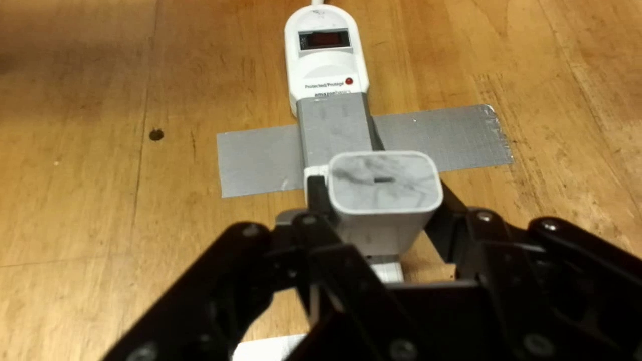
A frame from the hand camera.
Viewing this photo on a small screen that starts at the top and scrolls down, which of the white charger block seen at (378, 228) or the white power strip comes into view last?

the white charger block

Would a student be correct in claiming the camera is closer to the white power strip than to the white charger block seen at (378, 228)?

no

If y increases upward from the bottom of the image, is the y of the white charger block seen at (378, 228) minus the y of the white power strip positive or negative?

negative

